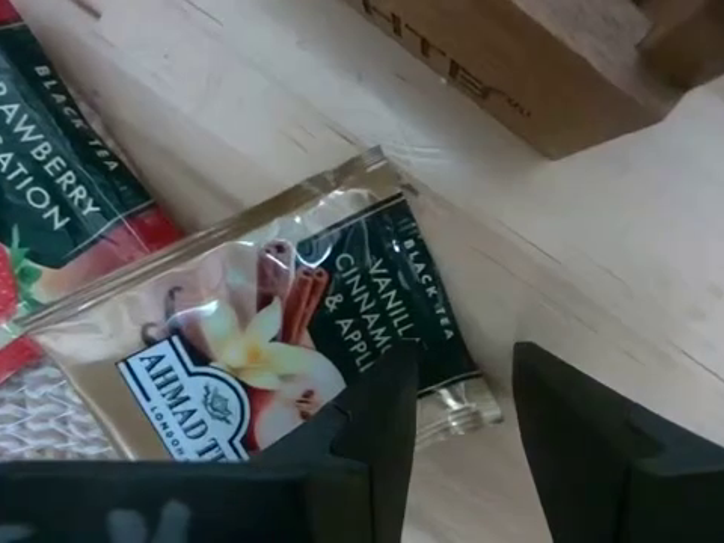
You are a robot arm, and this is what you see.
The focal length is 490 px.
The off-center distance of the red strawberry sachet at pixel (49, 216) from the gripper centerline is 8.2 cm left.
